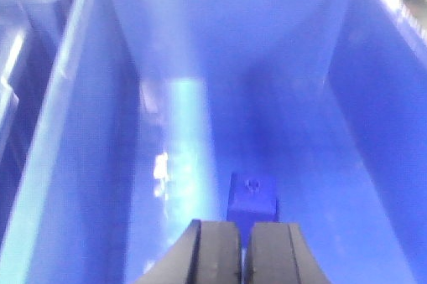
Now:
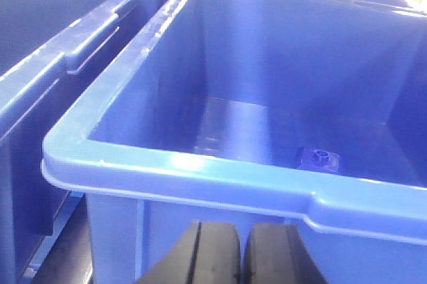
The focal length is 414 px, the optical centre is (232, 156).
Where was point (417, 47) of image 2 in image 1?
out of view
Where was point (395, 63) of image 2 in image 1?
[327, 18]
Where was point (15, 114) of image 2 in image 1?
out of view
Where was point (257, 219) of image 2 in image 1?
out of view
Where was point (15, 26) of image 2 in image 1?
out of view
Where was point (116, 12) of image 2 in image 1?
[8, 73]
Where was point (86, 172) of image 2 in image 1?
out of view
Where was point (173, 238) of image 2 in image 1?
out of view
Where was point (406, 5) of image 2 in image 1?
out of view
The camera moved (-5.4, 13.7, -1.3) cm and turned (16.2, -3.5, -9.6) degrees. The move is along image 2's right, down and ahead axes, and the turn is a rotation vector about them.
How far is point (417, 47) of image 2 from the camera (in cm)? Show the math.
In image 1: out of view, so can't triangulate
Depth ≈ 58.9 cm
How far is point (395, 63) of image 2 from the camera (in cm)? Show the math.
In image 1: (327, 18)
Lens distortion: small
Corrected for the turn = (327, 18) rotated by (-16.2, 3.5, 9.6) degrees = (361, 157)
Parallax in y = 157 − 63 = 94 px
Pixels from centre = 157 − 156 = 1 px
Depth = (focal length × move down − pixels from centre × move ahead) / parallax = (414 × 13.7 − 1 × (-1.3)) / 94 = (5671.8 − (-1.3)) / 94 = 5673.1 / 94 = 60.4 cm
